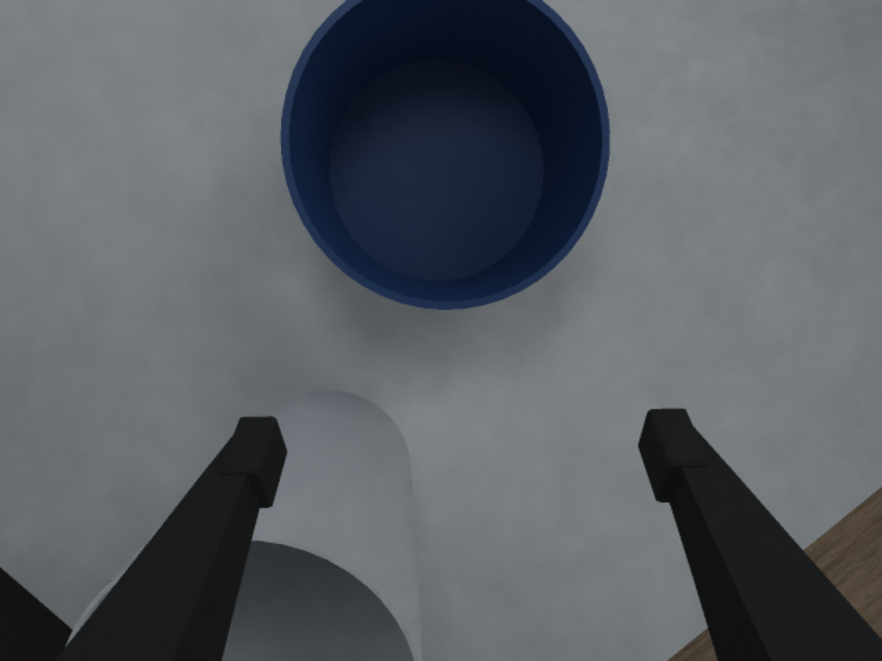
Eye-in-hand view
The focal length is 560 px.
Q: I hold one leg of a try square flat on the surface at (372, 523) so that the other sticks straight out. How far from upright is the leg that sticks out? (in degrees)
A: 89
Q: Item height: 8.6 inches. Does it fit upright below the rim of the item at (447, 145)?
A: Nope.
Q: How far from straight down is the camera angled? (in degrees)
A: 9
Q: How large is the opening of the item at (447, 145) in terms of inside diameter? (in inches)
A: 6.2
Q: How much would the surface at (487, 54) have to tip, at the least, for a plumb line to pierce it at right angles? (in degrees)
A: 86
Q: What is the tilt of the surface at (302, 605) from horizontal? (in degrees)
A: 88
